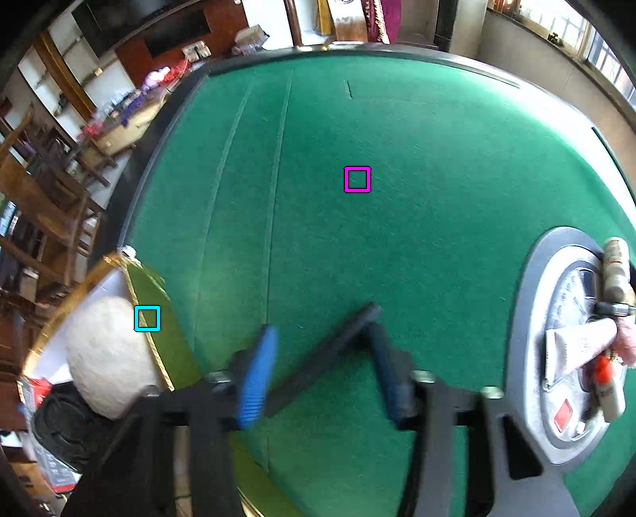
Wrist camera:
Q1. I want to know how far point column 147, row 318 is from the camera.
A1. Approximately 102 millimetres.

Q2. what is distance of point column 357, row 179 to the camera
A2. Approximately 163 millimetres.

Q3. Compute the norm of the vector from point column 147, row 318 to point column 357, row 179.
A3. Approximately 159 millimetres.

